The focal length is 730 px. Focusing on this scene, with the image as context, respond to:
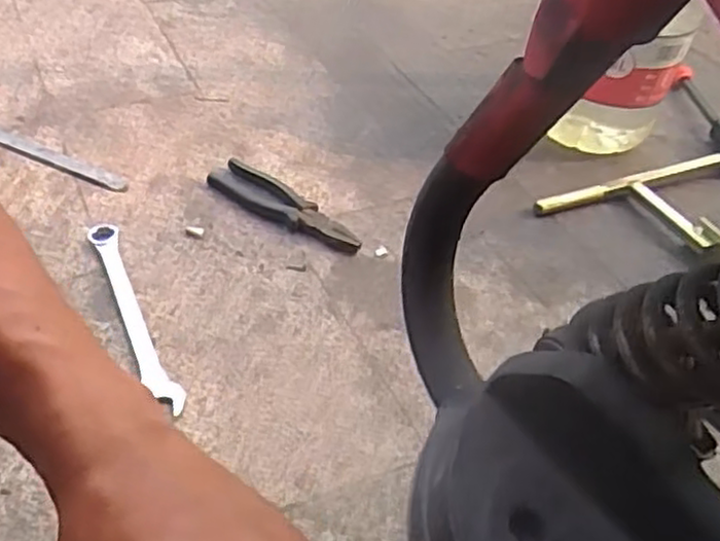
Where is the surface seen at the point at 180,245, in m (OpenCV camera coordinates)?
(-0.189, -0.026, 0.760)

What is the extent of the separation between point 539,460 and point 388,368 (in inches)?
16.73

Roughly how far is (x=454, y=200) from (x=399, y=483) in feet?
1.234

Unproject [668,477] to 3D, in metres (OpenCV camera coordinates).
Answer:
(0.091, 0.061, 0.239)

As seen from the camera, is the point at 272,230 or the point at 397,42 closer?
the point at 272,230

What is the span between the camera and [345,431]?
637mm

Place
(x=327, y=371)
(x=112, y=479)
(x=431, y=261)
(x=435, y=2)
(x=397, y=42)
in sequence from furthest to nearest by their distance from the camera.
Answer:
1. (x=435, y=2)
2. (x=397, y=42)
3. (x=327, y=371)
4. (x=431, y=261)
5. (x=112, y=479)

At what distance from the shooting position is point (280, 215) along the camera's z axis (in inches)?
31.49

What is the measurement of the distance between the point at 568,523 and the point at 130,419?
0.150 meters

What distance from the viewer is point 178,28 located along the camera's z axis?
3.539 ft

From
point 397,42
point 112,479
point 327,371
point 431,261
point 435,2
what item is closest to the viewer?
point 112,479

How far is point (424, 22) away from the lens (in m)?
1.215

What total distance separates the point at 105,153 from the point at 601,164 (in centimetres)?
61.8

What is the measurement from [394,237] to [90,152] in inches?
14.66

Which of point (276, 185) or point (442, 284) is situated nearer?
point (442, 284)

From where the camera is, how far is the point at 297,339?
69.7 centimetres

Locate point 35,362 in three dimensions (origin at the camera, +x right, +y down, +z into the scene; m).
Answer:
(-0.114, 0.032, 0.251)

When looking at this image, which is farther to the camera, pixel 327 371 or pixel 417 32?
pixel 417 32

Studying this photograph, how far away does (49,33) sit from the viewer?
3.337 ft

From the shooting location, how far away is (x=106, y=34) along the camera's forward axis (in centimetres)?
103.9

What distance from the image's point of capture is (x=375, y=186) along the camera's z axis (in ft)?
2.872

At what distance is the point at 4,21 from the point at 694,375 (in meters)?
1.077

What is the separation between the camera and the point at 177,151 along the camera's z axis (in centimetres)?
87.1
